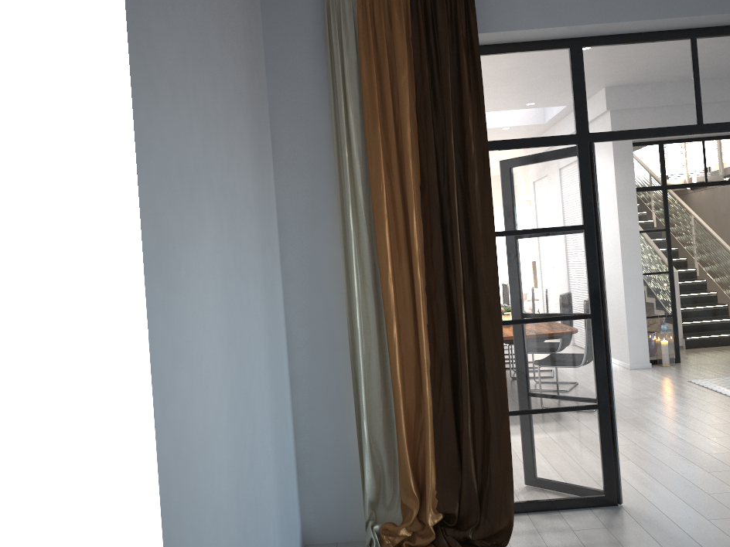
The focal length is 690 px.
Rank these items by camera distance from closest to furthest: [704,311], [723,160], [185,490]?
[185,490] → [723,160] → [704,311]

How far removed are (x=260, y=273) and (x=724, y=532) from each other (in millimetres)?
2672

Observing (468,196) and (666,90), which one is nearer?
(468,196)

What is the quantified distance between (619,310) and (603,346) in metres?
4.71

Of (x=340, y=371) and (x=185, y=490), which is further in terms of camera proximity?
(x=340, y=371)

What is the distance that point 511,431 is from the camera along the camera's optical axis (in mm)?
3955

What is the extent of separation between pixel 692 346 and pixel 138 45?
364 inches

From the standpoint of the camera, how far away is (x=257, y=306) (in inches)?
114

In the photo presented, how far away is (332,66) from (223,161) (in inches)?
58.2

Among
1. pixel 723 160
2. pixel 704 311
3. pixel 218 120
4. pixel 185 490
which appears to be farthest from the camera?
pixel 704 311

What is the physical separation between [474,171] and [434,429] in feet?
4.52

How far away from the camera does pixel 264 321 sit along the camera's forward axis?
10.0ft

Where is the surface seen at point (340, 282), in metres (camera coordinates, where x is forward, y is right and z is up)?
(3.73, -0.13, -0.05)

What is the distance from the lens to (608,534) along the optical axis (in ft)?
11.7

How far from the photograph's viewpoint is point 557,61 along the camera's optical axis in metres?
3.92

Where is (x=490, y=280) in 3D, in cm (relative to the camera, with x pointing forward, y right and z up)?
(355, 65, -4)

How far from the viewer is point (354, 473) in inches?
148

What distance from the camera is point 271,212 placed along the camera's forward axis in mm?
3539

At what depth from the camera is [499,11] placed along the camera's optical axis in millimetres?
3700

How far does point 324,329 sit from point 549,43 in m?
2.08

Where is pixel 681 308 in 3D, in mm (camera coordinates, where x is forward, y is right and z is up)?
(9807, 4544, -505)

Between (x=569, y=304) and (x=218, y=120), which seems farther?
(x=569, y=304)

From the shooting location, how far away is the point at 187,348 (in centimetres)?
180
